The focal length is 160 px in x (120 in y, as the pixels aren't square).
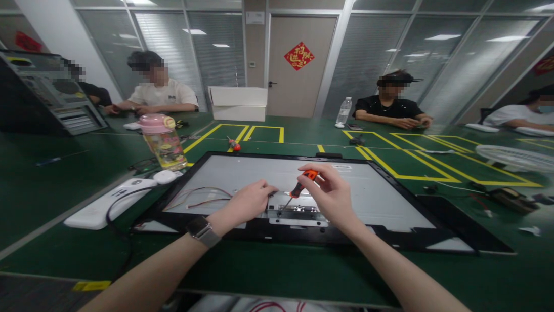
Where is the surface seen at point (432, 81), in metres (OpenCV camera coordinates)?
(2.955, -1.899, 3.007)

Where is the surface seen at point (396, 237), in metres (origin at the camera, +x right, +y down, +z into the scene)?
(0.221, 0.201, 0.313)

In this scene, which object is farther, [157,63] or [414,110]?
[414,110]

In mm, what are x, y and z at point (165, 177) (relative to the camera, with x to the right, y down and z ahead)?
(-310, 78, 421)

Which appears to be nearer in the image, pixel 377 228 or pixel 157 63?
pixel 377 228

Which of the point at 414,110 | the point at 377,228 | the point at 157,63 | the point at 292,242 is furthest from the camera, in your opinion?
the point at 414,110

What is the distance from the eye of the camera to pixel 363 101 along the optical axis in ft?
4.750

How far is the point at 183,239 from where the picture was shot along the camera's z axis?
23.8 cm

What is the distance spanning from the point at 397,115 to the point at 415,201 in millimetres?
1418

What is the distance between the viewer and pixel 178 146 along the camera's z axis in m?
0.438

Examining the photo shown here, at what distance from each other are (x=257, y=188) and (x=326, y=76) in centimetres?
314.1

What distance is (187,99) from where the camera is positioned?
1315 millimetres

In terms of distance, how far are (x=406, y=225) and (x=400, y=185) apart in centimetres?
17.1

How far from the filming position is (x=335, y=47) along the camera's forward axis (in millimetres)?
2300

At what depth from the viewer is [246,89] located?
92.0cm

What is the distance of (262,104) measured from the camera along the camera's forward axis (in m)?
0.984

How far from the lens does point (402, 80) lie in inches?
48.16

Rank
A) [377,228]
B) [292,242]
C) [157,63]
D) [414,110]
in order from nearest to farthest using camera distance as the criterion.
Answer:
1. [292,242]
2. [377,228]
3. [157,63]
4. [414,110]

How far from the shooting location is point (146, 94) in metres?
1.376

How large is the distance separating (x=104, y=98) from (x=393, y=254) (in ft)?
8.500

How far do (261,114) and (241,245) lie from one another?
92.6cm

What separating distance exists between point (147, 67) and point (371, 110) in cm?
200.1

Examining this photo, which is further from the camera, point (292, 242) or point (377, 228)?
point (377, 228)
